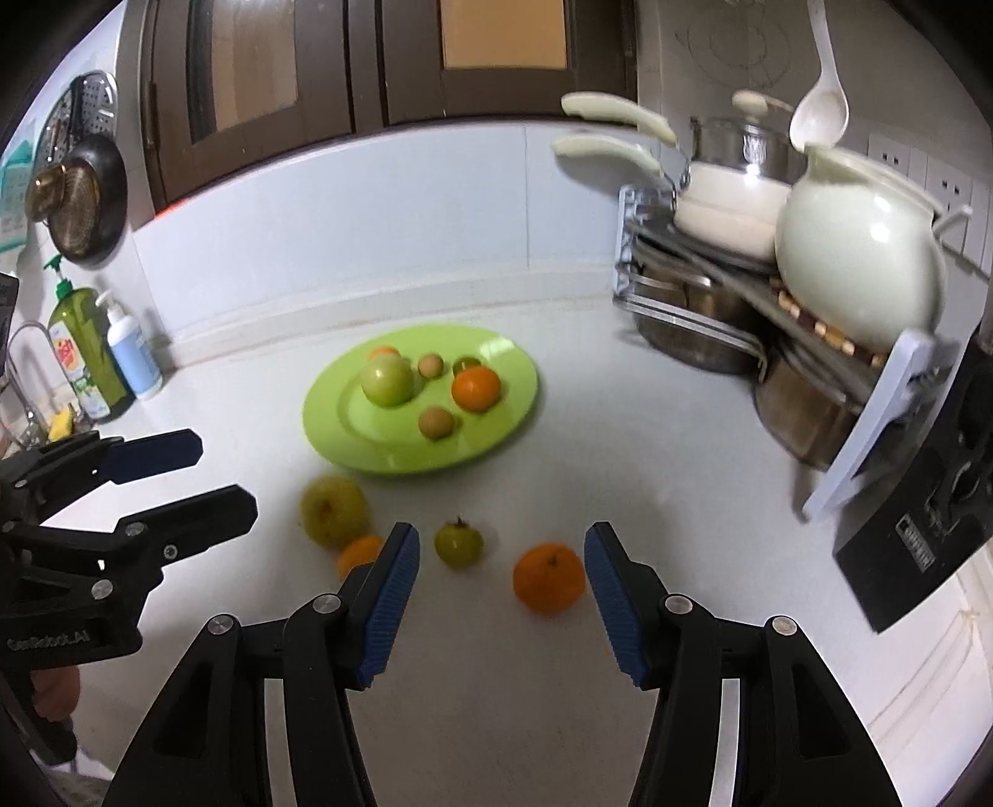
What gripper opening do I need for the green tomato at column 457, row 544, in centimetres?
Close to 3.0 centimetres.
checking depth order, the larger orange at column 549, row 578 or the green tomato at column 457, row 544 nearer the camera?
Going with the larger orange.
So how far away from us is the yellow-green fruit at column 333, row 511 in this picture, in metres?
About 0.212 metres.
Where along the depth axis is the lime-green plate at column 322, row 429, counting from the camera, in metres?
The depth is 0.306 metres.
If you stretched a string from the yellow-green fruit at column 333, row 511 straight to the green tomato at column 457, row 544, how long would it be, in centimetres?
I'd say 7.8 centimetres.
